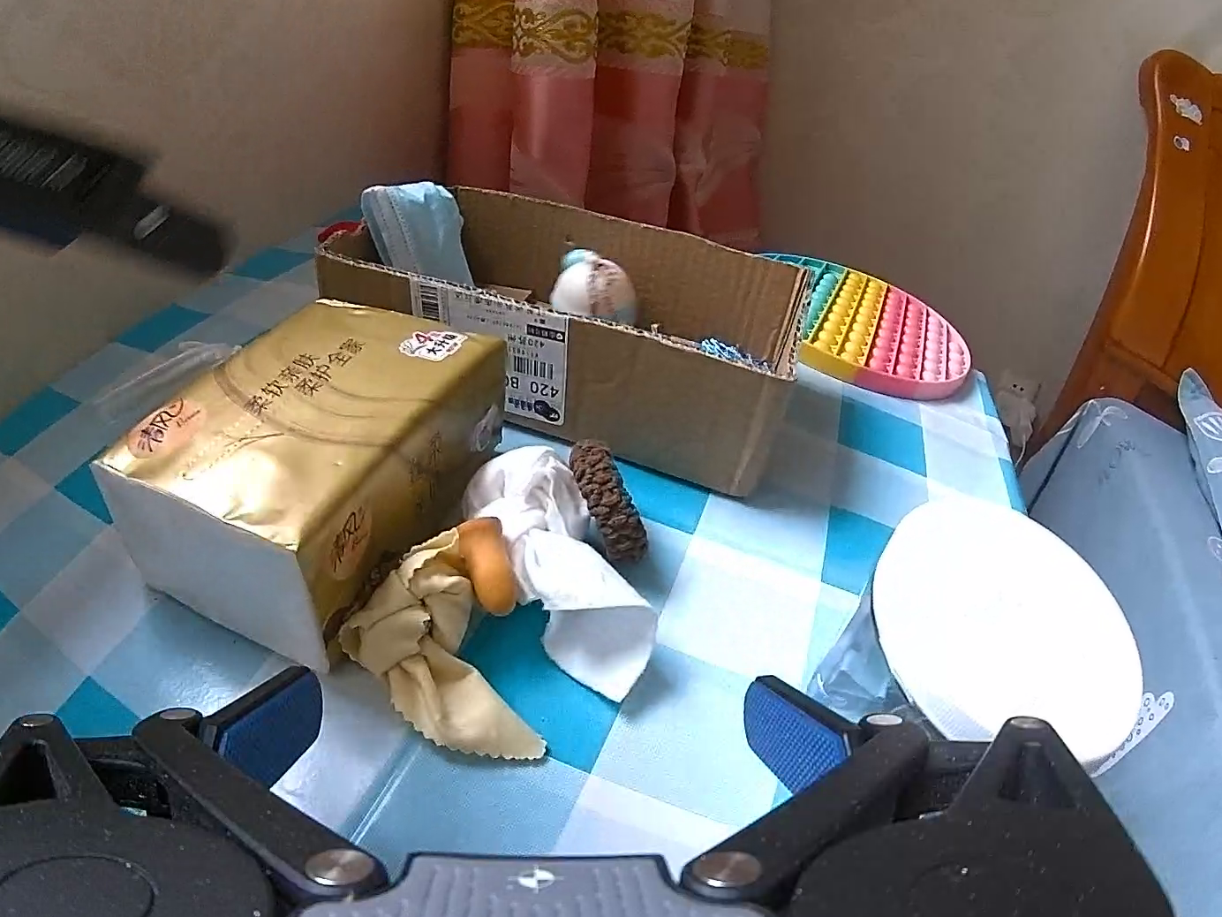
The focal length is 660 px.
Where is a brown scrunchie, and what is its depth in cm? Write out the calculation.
Position in the image: (607, 497)
Edges: (583, 441), (633, 560)
Span in the image = sqrt((633 - 583)^2 + (560 - 441)^2) = 129 px
Real span: about 4.6 cm
Depth = focal length * real span / span in the image = 660 * 4.6 / 129 = 23.5 cm
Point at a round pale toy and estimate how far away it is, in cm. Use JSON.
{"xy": [594, 285], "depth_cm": 32.1}
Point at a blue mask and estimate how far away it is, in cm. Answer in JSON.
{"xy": [418, 223], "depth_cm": 30.8}
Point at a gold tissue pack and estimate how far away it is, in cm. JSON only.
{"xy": [294, 466], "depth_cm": 18.4}
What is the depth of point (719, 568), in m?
0.252
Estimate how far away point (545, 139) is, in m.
0.514
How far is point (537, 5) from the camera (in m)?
0.423
